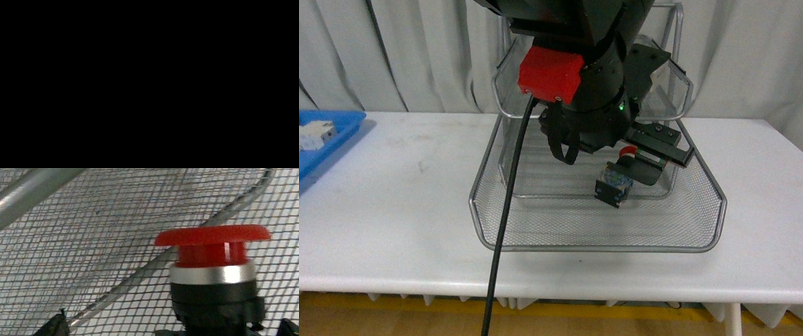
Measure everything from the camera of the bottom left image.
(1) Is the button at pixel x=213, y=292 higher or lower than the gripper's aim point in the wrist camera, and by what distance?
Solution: up 13 millimetres
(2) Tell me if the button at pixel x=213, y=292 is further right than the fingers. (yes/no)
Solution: yes
